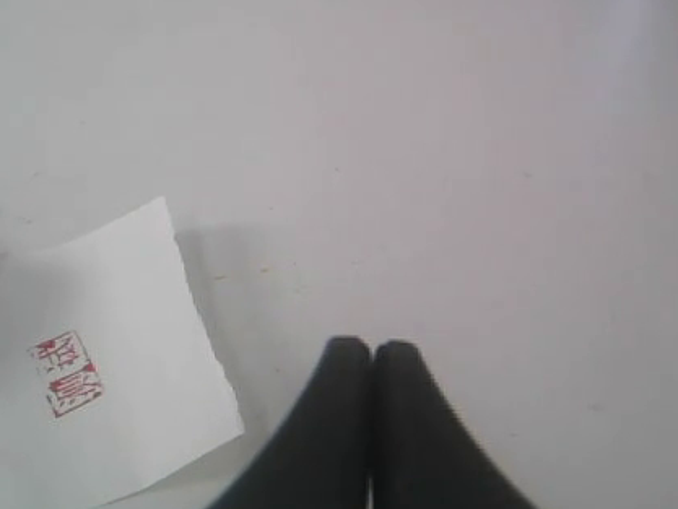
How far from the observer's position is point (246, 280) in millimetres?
379

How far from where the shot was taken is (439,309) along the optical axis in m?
0.360

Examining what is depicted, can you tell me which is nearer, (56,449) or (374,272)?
(56,449)

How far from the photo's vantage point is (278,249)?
0.393 meters

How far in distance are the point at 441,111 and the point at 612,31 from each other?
6.51 inches

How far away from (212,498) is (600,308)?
18.2cm

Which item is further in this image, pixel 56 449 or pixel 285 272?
pixel 285 272

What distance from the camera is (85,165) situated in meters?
0.448

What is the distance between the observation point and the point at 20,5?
1.980 feet

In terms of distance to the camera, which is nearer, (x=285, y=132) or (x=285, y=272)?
(x=285, y=272)

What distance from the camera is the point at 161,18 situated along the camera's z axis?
0.583 m

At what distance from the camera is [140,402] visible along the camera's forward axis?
0.329 m

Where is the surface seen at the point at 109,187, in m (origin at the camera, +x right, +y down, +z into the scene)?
(-0.122, -0.036, 0.433)

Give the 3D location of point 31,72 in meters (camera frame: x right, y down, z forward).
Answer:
(-0.200, -0.119, 0.527)

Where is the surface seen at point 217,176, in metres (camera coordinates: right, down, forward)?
(-0.066, -0.043, 0.438)

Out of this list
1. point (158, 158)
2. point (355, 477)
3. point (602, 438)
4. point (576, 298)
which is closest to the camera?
point (355, 477)

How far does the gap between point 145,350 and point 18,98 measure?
23.7cm

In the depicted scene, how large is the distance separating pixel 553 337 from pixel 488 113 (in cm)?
18.0

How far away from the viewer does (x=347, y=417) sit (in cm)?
9.2

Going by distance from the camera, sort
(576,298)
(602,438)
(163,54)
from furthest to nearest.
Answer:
(163,54) → (576,298) → (602,438)

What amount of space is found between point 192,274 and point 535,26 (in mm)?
325

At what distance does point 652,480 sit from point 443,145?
220mm

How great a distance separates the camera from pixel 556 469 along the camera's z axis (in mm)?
299
